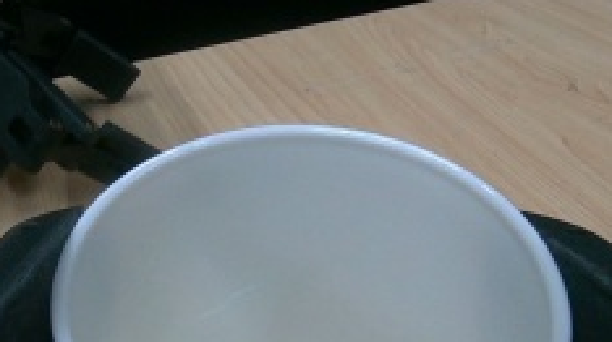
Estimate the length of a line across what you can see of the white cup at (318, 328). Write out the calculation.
Real span ≈ 6.6 cm
Edges: (53, 328), (568, 328)
Span in the image = 568 − 53 = 515 px
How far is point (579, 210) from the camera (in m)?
0.25
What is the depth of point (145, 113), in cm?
31.9
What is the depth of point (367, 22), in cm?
40.2
